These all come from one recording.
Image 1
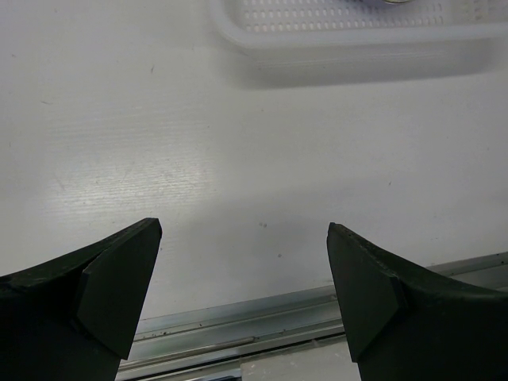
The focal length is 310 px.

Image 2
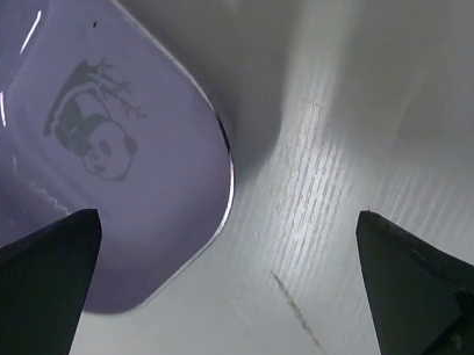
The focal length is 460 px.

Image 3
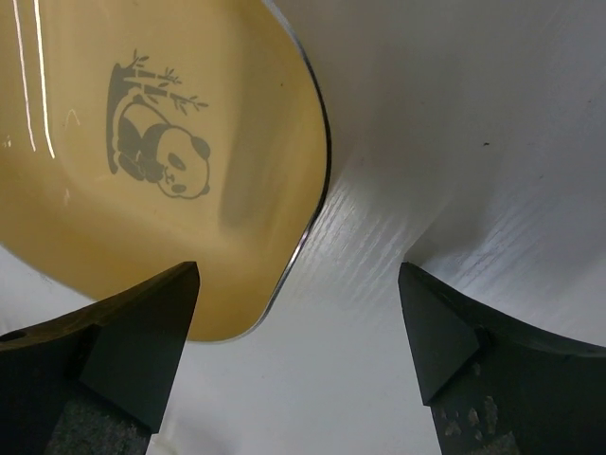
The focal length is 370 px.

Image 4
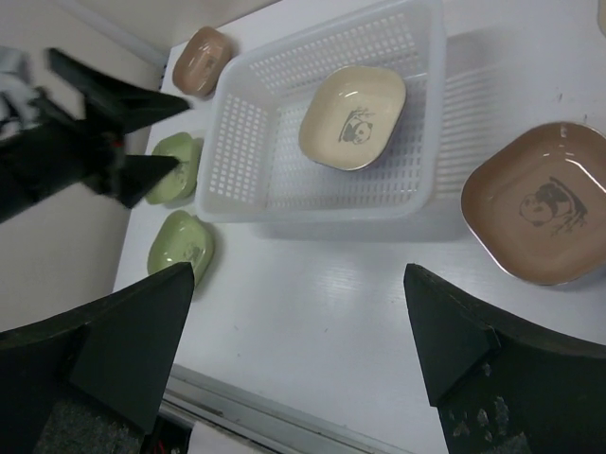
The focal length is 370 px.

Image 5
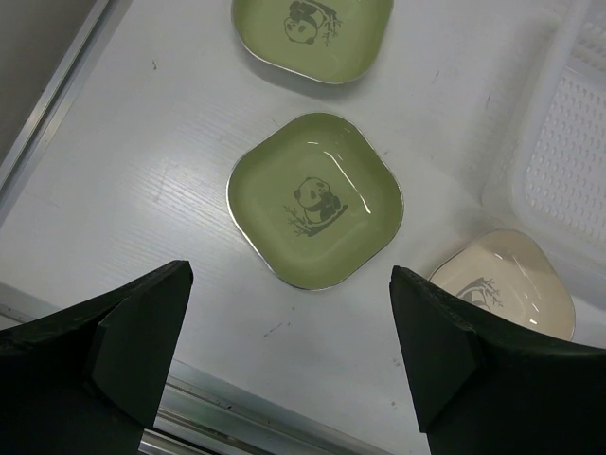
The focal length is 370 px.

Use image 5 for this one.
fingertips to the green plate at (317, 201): 22 cm
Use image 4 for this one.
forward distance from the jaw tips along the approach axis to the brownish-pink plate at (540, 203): 18 cm
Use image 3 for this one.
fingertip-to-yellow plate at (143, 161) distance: 8 cm
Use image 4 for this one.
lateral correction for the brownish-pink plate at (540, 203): Right
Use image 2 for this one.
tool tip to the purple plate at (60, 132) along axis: 7 cm
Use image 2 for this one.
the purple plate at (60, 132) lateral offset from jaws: 9 cm to the left
